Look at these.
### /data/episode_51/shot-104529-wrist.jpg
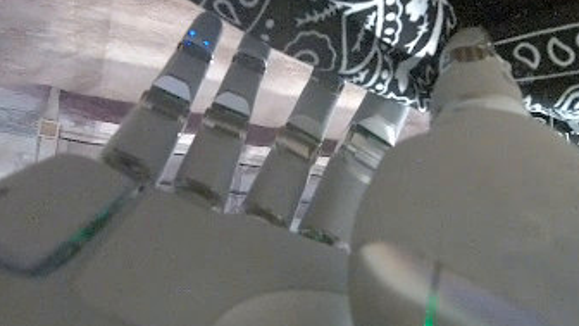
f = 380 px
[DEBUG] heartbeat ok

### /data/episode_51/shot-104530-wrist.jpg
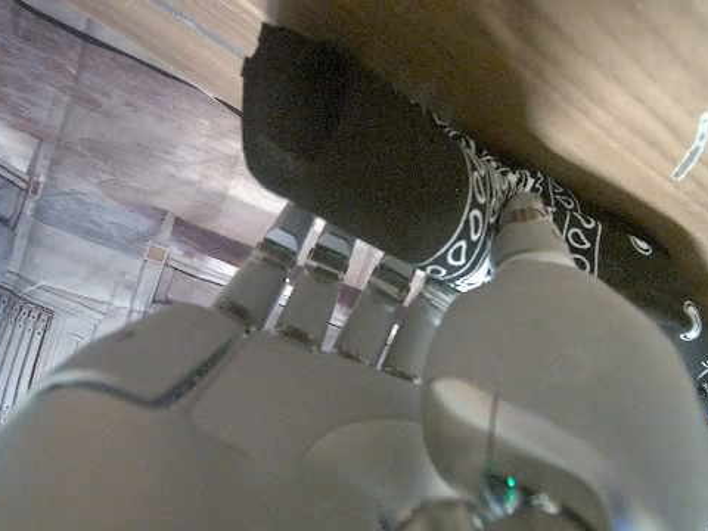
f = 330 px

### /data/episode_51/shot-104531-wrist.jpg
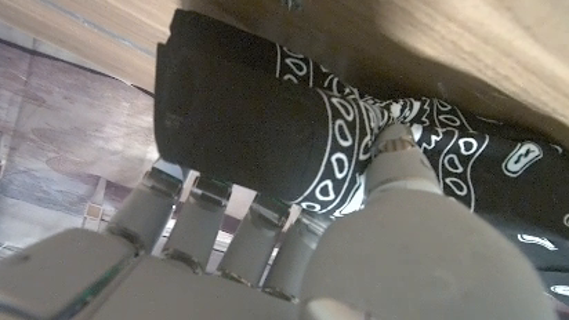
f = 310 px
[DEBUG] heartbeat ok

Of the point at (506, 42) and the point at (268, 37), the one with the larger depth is the point at (268, 37).
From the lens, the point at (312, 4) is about 14.6 centimetres away.
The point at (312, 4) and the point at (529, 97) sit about 10.3 centimetres from each other.
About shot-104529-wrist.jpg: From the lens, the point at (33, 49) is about 54.8 centimetres away.
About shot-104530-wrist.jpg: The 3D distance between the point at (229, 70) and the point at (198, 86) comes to 20.9 centimetres.
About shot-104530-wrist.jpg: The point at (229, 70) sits 30.8 centimetres from the camera.
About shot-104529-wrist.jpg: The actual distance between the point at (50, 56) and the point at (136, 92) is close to 13.1 centimetres.
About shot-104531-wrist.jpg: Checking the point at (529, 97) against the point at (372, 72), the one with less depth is the point at (529, 97).
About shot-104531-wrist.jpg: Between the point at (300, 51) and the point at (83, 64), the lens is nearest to the point at (300, 51).
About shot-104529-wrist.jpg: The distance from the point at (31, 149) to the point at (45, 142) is 2.2 centimetres.
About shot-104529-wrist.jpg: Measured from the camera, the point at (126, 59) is 58.1 centimetres away.
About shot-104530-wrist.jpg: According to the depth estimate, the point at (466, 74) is 12.3 centimetres from the camera.
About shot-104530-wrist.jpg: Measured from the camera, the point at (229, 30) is 21.5 centimetres away.
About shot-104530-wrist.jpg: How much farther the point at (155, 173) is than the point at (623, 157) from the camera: 37.1 centimetres.
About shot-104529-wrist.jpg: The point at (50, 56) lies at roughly 55.5 centimetres from the camera.
